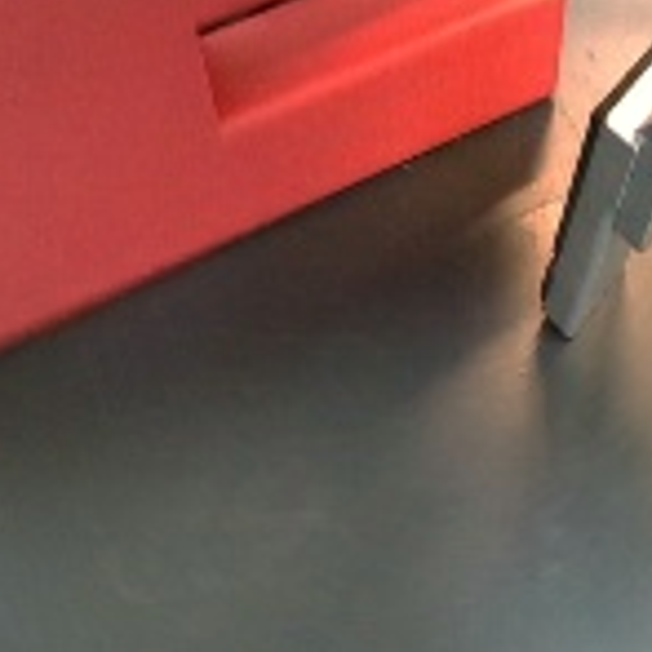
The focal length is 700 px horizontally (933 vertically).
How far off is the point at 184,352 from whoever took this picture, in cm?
approx. 13.7 centimetres
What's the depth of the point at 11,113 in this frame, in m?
approx. 0.111 metres
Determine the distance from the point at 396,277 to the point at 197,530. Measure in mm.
approx. 52 millimetres
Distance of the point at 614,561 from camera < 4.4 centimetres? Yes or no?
no
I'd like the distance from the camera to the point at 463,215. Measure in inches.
approx. 5.7 inches
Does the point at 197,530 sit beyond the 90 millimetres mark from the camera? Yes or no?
yes
